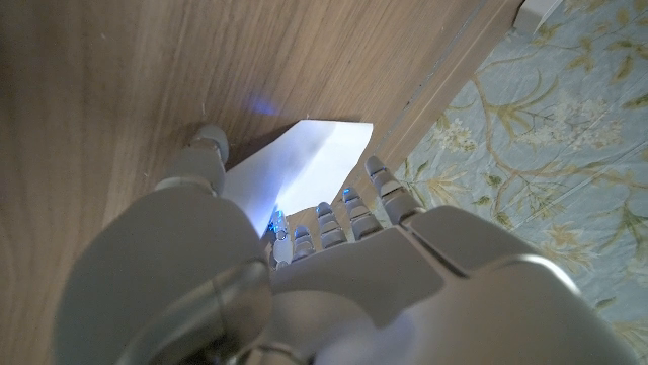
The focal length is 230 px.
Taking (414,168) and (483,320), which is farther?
(414,168)

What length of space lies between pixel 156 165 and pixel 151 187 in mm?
16

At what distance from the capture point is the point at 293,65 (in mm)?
159

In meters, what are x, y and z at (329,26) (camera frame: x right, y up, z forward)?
(0.007, 0.103, 0.158)

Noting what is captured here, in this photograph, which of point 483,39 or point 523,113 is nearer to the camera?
point 483,39

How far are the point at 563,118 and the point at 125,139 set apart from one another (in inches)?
27.41

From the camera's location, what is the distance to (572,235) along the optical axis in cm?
46.9

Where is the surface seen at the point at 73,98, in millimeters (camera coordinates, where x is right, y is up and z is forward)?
(-102, 34, 94)

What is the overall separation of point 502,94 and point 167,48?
0.638 meters

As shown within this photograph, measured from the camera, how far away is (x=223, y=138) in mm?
149

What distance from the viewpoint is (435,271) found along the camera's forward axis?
58 millimetres

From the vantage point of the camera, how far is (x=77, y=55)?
0.087 meters

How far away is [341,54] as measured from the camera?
7.26 inches

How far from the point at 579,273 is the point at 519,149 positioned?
0.259m

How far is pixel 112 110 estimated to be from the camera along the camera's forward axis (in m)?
0.106

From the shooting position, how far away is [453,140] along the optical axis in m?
0.561

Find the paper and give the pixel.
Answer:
(299,161)

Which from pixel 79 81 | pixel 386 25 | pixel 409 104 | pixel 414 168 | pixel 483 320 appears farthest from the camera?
pixel 414 168
